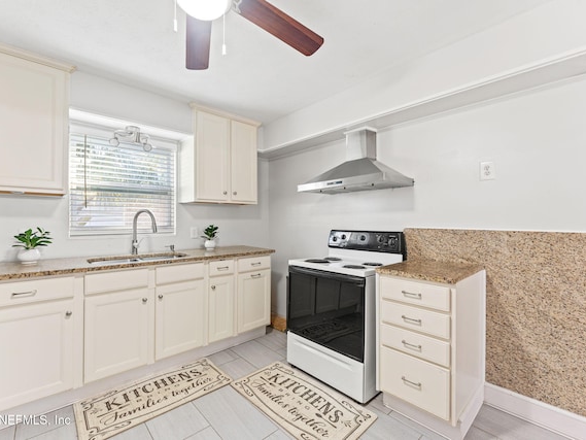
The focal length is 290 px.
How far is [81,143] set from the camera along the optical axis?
8.03 feet

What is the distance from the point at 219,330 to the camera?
8.82 ft

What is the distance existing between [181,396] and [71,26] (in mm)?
2468

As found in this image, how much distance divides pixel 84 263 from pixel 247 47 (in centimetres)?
190

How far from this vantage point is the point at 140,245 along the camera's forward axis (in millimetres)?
2720

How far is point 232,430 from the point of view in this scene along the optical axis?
174 cm

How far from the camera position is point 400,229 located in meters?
2.49

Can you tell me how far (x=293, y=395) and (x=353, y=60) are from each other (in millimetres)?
2443

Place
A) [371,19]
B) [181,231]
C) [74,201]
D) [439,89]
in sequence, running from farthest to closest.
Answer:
[181,231], [74,201], [439,89], [371,19]

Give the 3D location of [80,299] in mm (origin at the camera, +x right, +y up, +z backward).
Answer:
(-1416, -529, -1918)

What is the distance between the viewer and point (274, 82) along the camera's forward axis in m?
2.45

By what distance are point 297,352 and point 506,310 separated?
1536mm

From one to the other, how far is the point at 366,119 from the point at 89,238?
8.22ft

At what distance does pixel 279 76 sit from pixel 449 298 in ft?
6.49

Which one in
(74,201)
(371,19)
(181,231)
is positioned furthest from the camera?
(181,231)

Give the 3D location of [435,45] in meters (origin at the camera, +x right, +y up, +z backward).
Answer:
(0.95, 1.16, -1.97)

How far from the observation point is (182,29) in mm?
1736

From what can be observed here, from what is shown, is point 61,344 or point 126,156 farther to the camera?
point 126,156

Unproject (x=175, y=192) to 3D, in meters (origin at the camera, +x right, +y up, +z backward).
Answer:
(-1.22, 0.29, -3.00)

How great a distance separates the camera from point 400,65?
2207 mm

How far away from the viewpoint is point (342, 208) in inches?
116

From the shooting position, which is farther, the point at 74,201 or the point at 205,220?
the point at 205,220

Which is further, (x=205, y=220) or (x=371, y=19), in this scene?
(x=205, y=220)
